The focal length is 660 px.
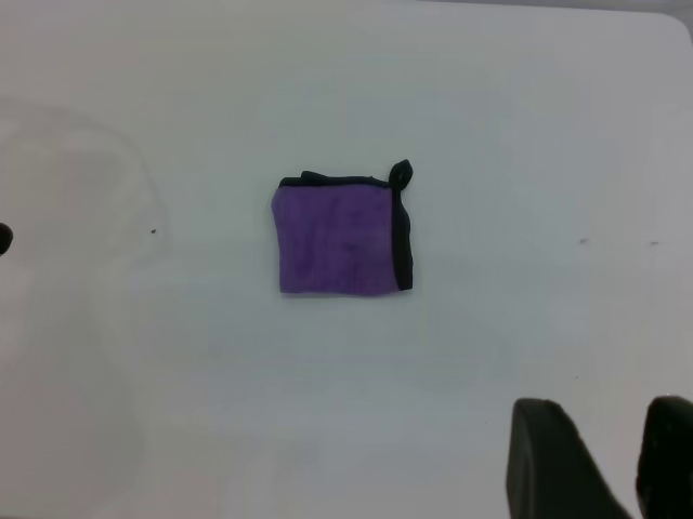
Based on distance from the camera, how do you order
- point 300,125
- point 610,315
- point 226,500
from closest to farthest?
point 226,500, point 610,315, point 300,125

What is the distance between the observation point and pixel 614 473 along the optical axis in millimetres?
473

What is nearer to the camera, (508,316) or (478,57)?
(508,316)

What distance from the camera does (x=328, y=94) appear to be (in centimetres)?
66.8

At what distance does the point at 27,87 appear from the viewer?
666mm

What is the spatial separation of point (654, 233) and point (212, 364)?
0.396m

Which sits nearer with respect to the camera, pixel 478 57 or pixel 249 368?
pixel 249 368

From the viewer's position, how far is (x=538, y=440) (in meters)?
0.104

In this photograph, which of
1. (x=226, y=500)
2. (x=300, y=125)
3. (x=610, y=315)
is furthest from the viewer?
(x=300, y=125)

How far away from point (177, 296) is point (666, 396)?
1.284ft

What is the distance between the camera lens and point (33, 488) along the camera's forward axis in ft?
1.523

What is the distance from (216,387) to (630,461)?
309 millimetres

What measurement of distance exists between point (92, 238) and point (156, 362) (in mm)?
136

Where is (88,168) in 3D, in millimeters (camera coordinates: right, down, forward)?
(-234, -90, 615)

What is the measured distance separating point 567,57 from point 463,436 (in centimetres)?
43.2

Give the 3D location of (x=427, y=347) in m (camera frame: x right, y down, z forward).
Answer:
(0.069, 0.066, 0.524)

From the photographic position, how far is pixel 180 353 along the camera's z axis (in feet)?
1.706

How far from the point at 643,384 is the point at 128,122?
1.684 ft

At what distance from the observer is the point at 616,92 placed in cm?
67.3

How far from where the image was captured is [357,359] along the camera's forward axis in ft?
1.701

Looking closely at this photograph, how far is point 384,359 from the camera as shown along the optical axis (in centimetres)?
51.9

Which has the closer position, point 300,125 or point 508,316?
point 508,316

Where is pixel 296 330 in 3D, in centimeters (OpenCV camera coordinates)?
(-3.6, 5.3, 53.1)
